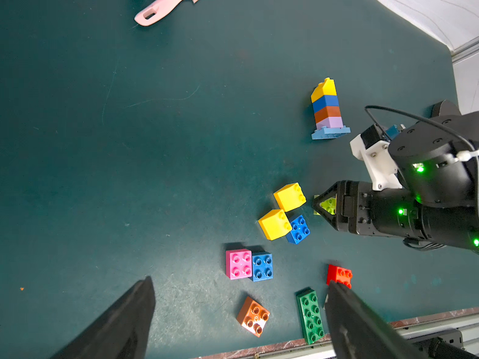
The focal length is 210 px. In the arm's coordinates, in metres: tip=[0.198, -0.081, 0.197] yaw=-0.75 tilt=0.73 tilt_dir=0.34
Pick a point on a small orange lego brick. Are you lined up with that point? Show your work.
Small orange lego brick: at (253, 316)
Spot straight below the gripper: (186, 246)
Offset right in the picture ≈ 0.087 m
Offset up in the picture ≈ -0.087 m
Picture right, in the arm's axes = (cos(yaw), sin(yaw)) = (cos(-0.75), sin(-0.75)) = (0.732, -0.682)
Picture up, in the arm's axes = (-sin(yaw), cos(yaw)) = (0.682, 0.732)
Move = offset right · picture right + offset up · picture up = 0.087 · (0.732, -0.682) + (-0.087) · (0.682, 0.732) = (0.004, -0.123) m
Target = tip + move = (0.198, -0.081) + (0.004, -0.123) = (0.202, -0.204) m
Distance to move = √(0.004² + (-0.123)²) = 0.123 m
Lined up (within 0.02 m)? 0.123 ≥ 0.02, so no
